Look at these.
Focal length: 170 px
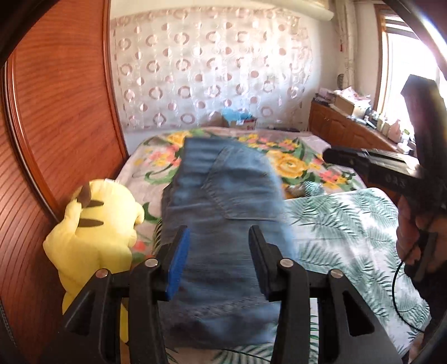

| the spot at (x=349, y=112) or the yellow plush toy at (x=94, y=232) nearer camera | The yellow plush toy at (x=94, y=232) |
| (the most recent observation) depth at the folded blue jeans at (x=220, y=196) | 8 in |
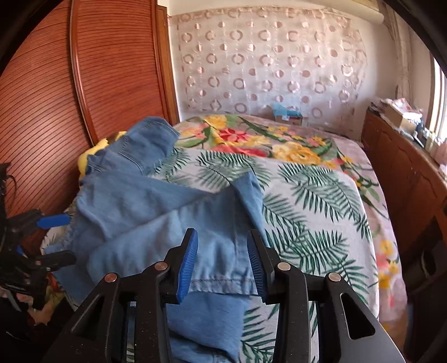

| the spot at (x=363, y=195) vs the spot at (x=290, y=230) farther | The spot at (x=363, y=195) |
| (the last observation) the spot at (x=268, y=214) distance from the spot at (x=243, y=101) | 74 in |
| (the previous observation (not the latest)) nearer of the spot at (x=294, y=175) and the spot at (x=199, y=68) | The spot at (x=294, y=175) |
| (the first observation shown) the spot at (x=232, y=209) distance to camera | 7 in |
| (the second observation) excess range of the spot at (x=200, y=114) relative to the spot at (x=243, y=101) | 11 in |
